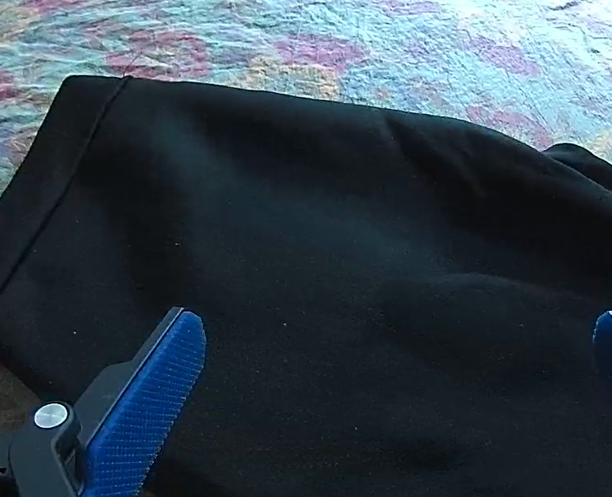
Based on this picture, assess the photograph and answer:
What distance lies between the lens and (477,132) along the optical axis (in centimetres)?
22.6

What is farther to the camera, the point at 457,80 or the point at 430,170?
the point at 457,80

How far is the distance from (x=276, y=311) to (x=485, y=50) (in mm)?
316

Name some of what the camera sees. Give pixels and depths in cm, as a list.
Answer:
- black pants (396, 280): 18.6 cm

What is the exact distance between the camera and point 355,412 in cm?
15.3

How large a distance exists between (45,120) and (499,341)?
0.234 m

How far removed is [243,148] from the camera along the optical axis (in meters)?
0.213

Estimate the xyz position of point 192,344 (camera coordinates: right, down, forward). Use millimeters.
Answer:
(-26, 22, 108)

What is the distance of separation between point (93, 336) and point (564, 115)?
1.123 ft

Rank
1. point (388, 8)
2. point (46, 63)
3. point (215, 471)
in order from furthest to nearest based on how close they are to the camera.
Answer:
1. point (388, 8)
2. point (46, 63)
3. point (215, 471)

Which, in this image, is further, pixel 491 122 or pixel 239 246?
pixel 491 122

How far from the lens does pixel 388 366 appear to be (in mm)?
165

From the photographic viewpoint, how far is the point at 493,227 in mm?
211

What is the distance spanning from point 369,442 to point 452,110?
231 mm

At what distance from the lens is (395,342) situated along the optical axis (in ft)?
0.559

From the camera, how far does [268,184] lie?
0.670 feet

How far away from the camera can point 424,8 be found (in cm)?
39.5

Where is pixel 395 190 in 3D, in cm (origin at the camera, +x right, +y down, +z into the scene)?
(4.0, -2.6, 21.3)
